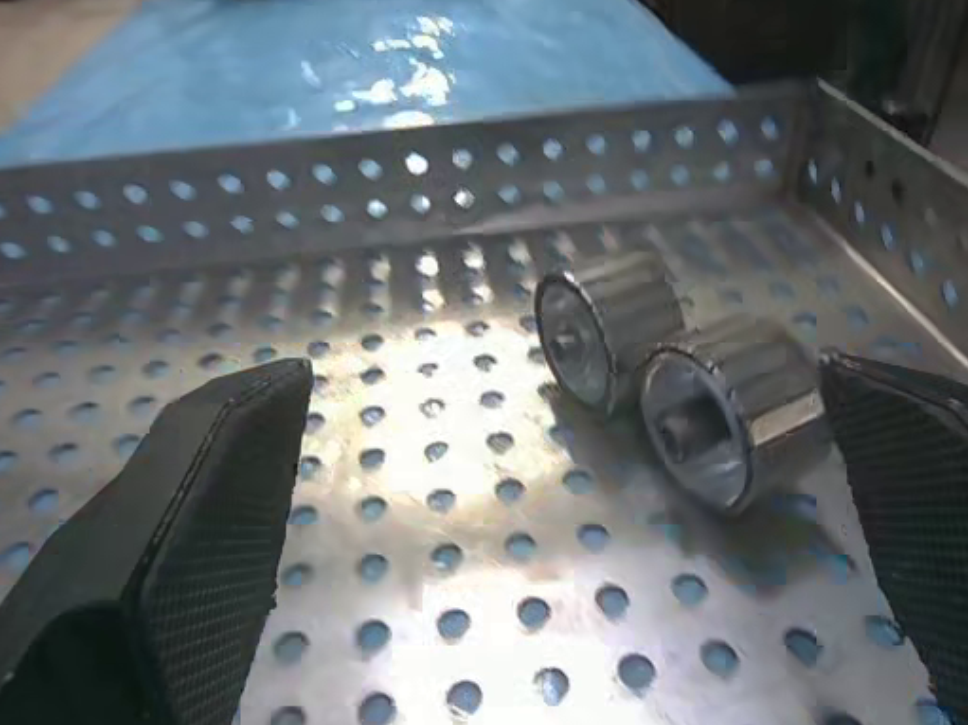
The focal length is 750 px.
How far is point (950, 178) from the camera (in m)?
0.188
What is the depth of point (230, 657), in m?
0.072
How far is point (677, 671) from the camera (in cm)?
12.9
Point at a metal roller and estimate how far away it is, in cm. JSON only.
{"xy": [730, 398], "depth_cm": 14.3}
